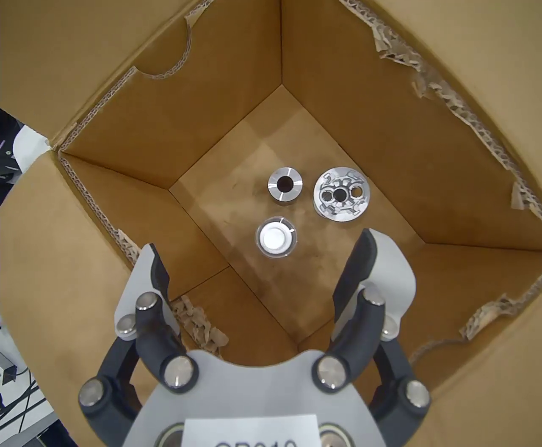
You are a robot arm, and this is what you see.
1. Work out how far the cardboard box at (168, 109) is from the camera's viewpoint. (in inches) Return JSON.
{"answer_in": 7}
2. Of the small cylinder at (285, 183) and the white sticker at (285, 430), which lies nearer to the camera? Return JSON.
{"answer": "white sticker"}
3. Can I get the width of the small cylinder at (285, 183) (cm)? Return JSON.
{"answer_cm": 4}
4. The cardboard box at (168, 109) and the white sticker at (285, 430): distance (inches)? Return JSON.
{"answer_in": 9}
